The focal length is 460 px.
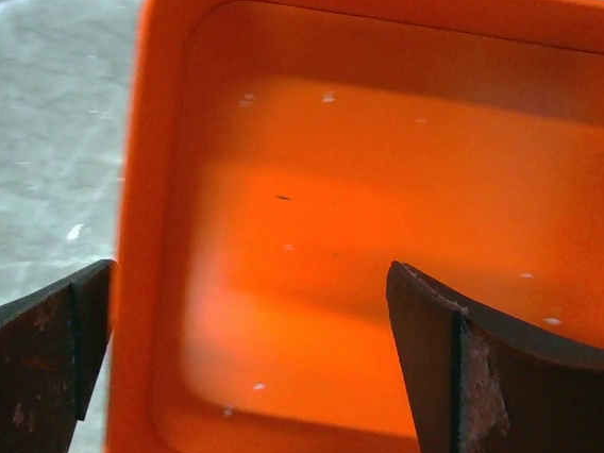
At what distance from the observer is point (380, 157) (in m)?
0.173

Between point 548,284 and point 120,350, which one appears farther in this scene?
point 548,284

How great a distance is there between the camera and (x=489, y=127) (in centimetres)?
17.2

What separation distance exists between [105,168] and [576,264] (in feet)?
0.602

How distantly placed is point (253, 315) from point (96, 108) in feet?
0.325

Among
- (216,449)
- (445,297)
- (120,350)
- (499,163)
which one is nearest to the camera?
(445,297)

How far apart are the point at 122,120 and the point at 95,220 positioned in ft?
0.132

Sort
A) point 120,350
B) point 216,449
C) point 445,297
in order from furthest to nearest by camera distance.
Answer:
point 216,449 → point 120,350 → point 445,297

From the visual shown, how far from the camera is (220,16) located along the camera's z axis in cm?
15.9

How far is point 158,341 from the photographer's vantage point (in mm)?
184

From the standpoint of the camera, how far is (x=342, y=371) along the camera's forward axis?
0.622 ft

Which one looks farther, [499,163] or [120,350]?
[499,163]

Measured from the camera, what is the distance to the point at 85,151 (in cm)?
16.8

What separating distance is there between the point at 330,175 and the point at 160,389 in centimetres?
11.2

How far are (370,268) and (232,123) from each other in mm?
76

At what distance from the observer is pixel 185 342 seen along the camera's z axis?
0.185 metres

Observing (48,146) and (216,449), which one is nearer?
(48,146)

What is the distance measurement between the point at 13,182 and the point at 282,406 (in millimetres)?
140

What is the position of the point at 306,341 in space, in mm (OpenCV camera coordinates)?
(2, 46, 187)

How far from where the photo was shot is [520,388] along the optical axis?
74mm

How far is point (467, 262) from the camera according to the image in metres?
0.182

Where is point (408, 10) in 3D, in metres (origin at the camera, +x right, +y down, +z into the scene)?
(0.035, -0.072, 0.153)

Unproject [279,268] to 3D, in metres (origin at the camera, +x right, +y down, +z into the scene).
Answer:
(-0.009, 0.016, 0.180)
